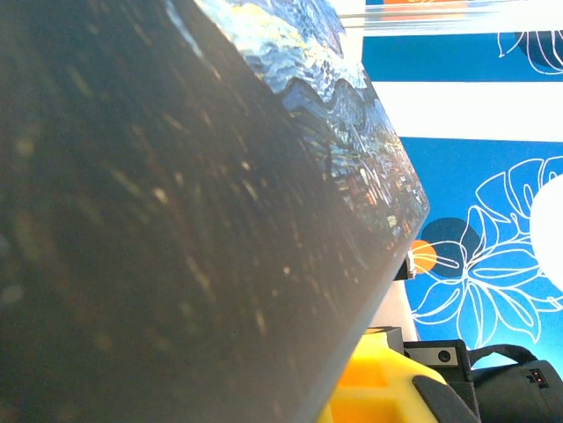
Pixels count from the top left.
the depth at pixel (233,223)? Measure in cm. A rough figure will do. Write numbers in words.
five centimetres

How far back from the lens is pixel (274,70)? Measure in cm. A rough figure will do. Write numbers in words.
eight centimetres

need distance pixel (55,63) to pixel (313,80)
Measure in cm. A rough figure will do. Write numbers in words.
six centimetres

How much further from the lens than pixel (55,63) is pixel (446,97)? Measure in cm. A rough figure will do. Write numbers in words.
sixty-three centimetres

